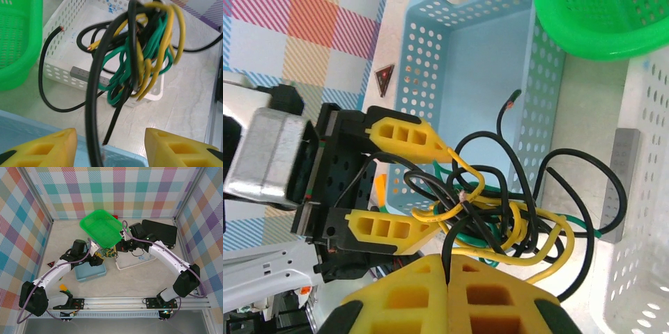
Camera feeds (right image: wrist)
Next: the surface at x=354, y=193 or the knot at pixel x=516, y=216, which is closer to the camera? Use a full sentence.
From the camera's viewpoint, the closer of the surface at x=354, y=193 and the knot at pixel x=516, y=216 is the knot at pixel x=516, y=216.
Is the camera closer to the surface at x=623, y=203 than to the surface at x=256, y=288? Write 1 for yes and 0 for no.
1
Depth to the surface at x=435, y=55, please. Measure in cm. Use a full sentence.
The surface at x=435, y=55 is at a depth of 41.5 cm.
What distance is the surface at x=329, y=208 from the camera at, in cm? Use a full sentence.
From the viewpoint of this photo, the surface at x=329, y=208 is 18.2 cm away.
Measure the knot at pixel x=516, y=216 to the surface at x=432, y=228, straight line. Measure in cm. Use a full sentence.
The vector from the knot at pixel x=516, y=216 to the surface at x=432, y=228 has a length of 5.9 cm.
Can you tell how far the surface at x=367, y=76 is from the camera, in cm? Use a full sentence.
The depth of the surface at x=367, y=76 is 68.2 cm.
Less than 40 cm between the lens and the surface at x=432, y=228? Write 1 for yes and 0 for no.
1
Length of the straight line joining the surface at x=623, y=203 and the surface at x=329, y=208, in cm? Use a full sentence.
Measured in 3D, the distance from the surface at x=623, y=203 to the surface at x=329, y=208 is 20.1 cm.
